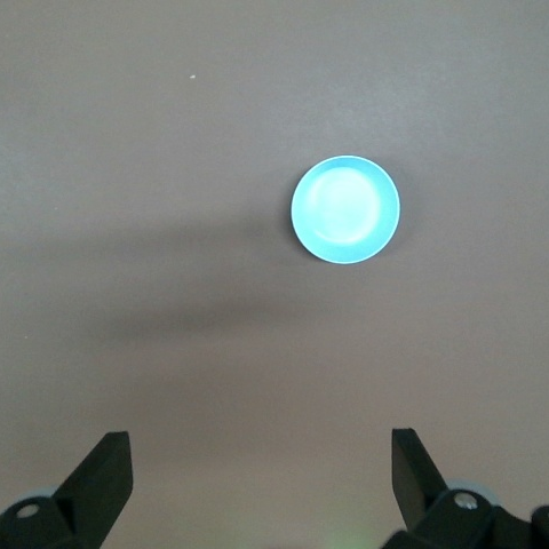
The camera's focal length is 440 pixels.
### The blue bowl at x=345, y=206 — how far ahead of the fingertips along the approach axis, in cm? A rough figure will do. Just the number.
37

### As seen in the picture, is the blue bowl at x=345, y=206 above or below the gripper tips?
above

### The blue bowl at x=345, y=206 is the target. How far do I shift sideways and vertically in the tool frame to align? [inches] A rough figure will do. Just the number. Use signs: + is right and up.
(3, 4)

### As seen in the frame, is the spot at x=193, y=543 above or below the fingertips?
below

